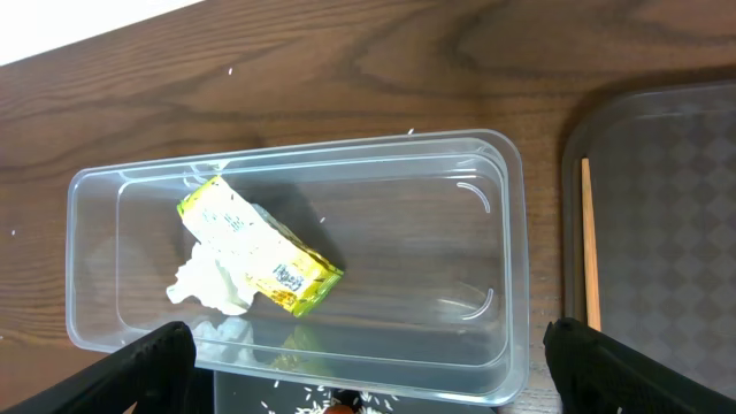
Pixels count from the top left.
Say the depth of the stick seen at column 589, row 223.
A: 0.246 m
B: 0.363 m
A
From the jaws, how far left or right is the stick seen at column 589, row 223?
A: right 0.146 m
B: left 0.146 m
A
